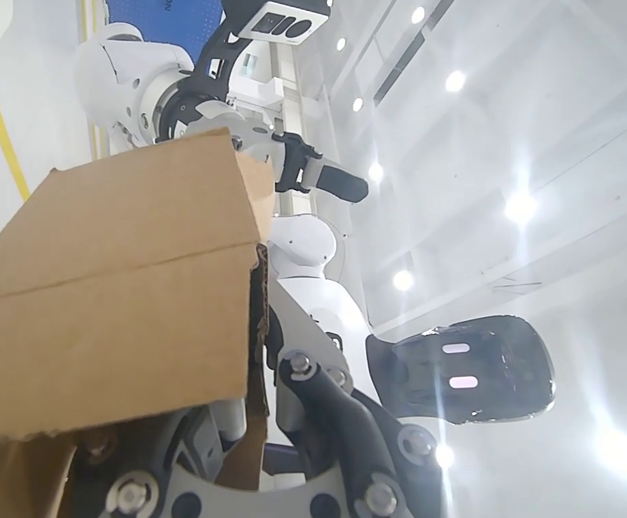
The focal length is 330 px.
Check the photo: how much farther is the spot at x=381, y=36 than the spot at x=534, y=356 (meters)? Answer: 5.14 m
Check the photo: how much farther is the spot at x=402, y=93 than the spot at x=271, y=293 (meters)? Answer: 5.26 m
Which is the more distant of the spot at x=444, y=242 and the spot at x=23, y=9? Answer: the spot at x=444, y=242
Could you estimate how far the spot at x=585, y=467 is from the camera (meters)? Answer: 3.07 m
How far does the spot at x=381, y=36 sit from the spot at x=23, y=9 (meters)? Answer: 5.46 m
